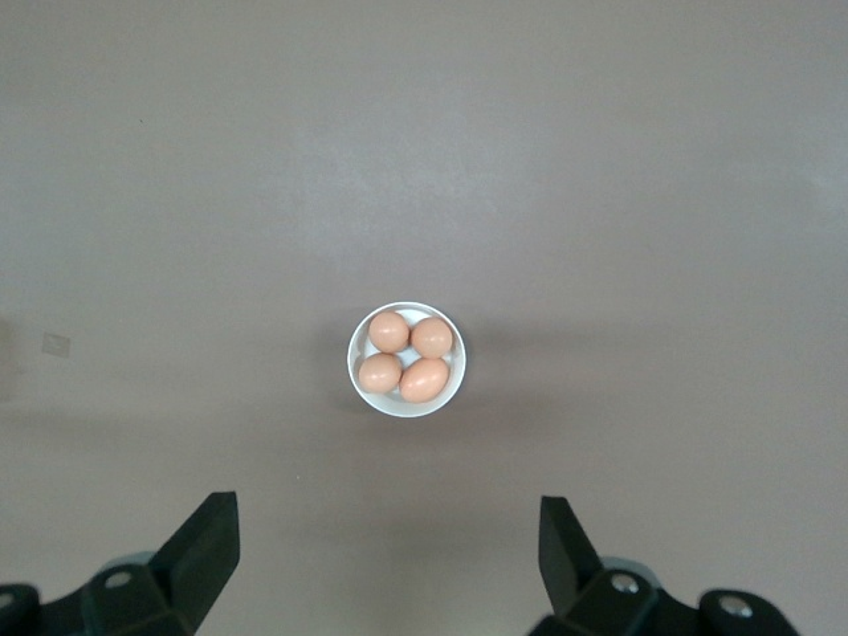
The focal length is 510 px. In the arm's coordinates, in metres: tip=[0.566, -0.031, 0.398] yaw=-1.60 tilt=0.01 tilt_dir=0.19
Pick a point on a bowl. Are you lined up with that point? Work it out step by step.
Bowl: at (390, 403)
Where the gripper would land: (413, 340)
Error right in the picture ≈ -0.025 m
Error up in the picture ≈ -0.067 m
Picture right, in the arm's axes = (cos(yaw), sin(yaw)) = (cos(-1.60), sin(-1.60)) = (-0.029, -1.000)
Picture up, in the arm's axes = (-sin(yaw), cos(yaw)) = (1.000, -0.029)
Move = error right * picture right + error up * picture up = -0.025 * (-0.029, -1.000) + (-0.067) * (1.000, -0.029) = (-0.066, 0.027) m
New position = tip + move = (0.566, -0.031) + (-0.066, 0.027) = (0.500, -0.004) m
Distance to move = sqrt((-0.066)^2 + 0.027^2) = 0.071 m
Lined up (within 0.02 m)? 0.071 >= 0.02, so no
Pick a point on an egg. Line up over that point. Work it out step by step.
Egg: at (425, 378)
Where the gripper would land: (413, 340)
Error right in the picture ≈ 0.012 m
Error up in the picture ≈ -0.038 m
Picture right, in the arm's axes = (cos(yaw), sin(yaw)) = (cos(-1.60), sin(-1.60)) = (-0.029, -1.000)
Picture up, in the arm's axes = (-sin(yaw), cos(yaw)) = (1.000, -0.029)
Move = error right * picture right + error up * picture up = 0.012 * (-0.029, -1.000) + (-0.038) * (1.000, -0.029) = (-0.038, -0.011) m
New position = tip + move = (0.566, -0.031) + (-0.038, -0.011) = (0.528, -0.042) m
Distance to move = sqrt((-0.038)^2 + (-0.011)^2) = 0.040 m
Lined up before the move (within 0.02 m)? 0.040 >= 0.02, so no
